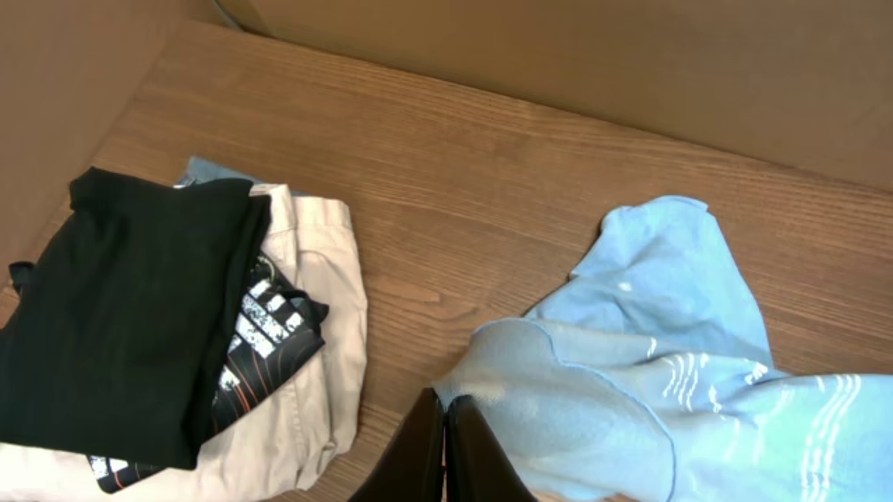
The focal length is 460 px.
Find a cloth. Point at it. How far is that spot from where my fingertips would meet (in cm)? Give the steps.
Where the fingertips would meet: at (442, 412), depth ≈ 9.5 cm
Cloth: at (116, 335), depth ≈ 32.4 cm
Ahead = object depth - fingertip depth = 32.4 - 9.5 = 22.9 cm
Right of the fingertips ≈ -23.8 cm
Down from the fingertips ≈ 2.6 cm
Total distance = √(ahead² + right² + down²) = √(22.9² + (-23.8)² + 2.6²) = 33.1 cm
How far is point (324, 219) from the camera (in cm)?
44.0
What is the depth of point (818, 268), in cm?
45.0
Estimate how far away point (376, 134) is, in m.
0.539
